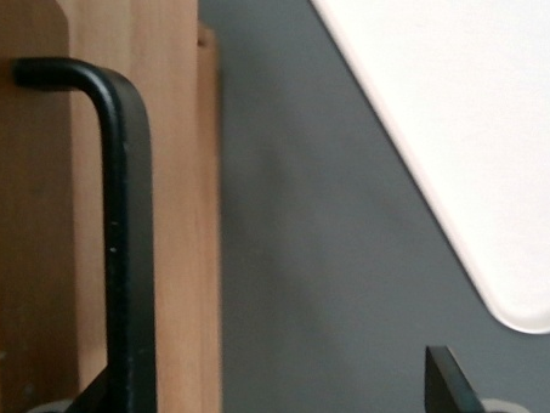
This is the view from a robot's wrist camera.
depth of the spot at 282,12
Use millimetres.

385

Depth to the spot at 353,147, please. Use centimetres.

37.8

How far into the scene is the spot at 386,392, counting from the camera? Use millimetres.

389

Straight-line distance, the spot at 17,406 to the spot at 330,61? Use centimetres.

32.1

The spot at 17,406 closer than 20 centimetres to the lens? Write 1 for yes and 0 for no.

1

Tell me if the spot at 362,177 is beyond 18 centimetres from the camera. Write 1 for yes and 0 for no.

1

